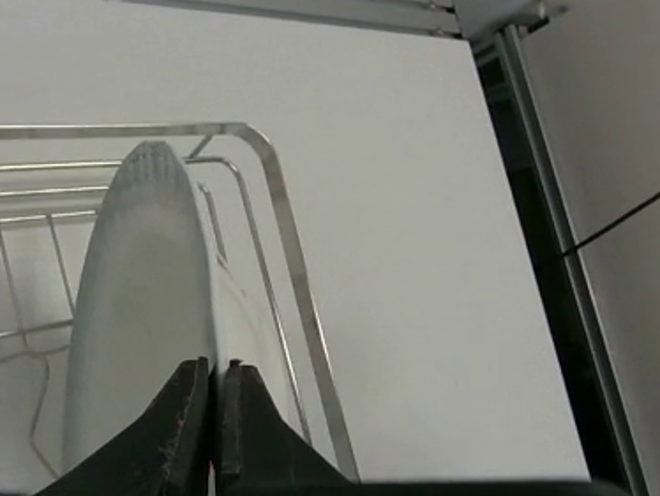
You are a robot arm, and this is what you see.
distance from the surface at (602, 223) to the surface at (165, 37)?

About 60.5 cm

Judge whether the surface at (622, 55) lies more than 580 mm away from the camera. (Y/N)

Y

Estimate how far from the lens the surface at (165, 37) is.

About 49.8 cm

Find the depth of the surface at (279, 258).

About 50.9 cm

